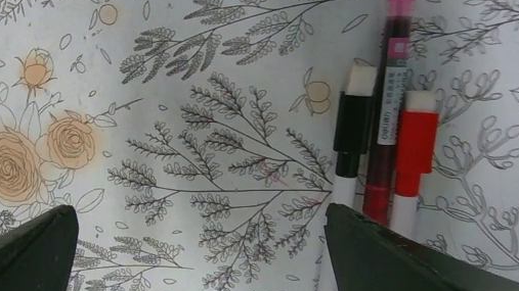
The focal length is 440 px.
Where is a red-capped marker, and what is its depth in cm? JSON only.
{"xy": [420, 117], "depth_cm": 16.3}
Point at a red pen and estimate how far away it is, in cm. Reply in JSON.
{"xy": [389, 89], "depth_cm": 16.6}
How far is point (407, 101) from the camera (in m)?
0.167
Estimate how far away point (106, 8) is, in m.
0.199
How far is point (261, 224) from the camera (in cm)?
20.2
